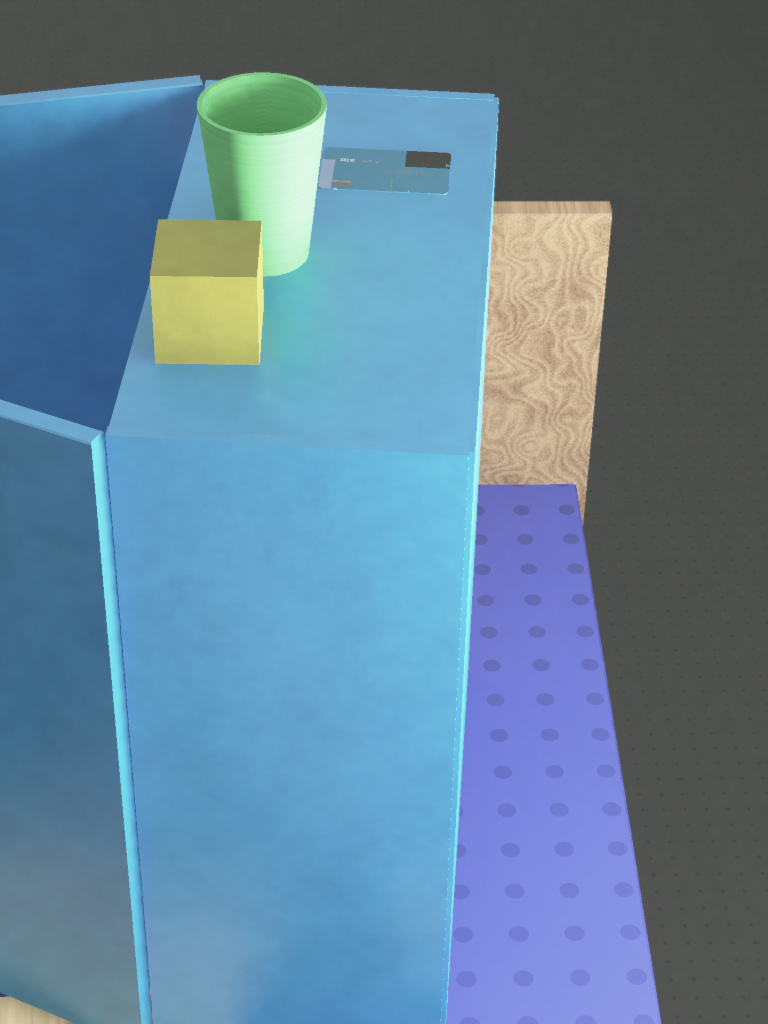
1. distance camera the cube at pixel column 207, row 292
127 cm.
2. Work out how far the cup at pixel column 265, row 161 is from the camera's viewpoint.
131 cm.
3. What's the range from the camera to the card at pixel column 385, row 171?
147 cm.
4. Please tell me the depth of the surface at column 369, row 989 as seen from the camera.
153 cm.
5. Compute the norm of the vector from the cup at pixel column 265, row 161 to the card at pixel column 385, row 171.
18 cm.
